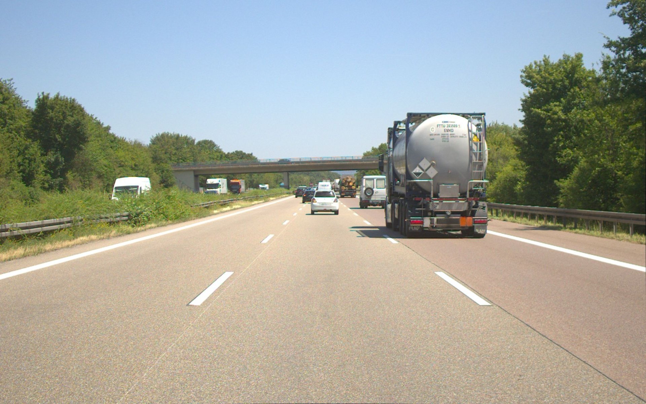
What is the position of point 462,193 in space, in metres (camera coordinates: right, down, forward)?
(4.24, -0.13, 34.58)

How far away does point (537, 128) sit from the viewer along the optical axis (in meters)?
63.1

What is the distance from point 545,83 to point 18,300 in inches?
2010

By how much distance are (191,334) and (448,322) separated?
303 cm

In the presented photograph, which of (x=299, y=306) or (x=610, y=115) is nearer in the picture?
(x=299, y=306)

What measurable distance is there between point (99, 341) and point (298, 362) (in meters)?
2.40

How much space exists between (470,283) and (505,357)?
7.83 meters

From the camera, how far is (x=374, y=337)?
38.8ft

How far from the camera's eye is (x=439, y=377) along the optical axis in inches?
366

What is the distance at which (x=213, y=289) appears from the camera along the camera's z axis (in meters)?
17.1

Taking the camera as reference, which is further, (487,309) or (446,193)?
(446,193)

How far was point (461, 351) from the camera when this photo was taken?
1081 cm

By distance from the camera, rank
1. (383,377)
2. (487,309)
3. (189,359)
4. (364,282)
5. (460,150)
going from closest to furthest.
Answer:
(383,377)
(189,359)
(487,309)
(364,282)
(460,150)

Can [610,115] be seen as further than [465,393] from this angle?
Yes

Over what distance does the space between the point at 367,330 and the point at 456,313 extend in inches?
83.2

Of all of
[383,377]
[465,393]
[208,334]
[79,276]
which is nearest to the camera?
[465,393]

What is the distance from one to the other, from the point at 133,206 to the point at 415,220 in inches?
527

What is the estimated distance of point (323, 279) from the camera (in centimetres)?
1934

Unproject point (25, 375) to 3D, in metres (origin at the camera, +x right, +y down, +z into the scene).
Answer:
(-2.39, 1.43, 9.33)

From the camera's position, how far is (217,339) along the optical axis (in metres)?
11.6

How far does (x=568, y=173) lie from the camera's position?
62.0 meters

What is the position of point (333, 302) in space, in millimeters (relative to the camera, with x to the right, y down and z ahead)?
(172, 1396, 15468)

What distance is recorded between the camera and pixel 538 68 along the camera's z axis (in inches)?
2556
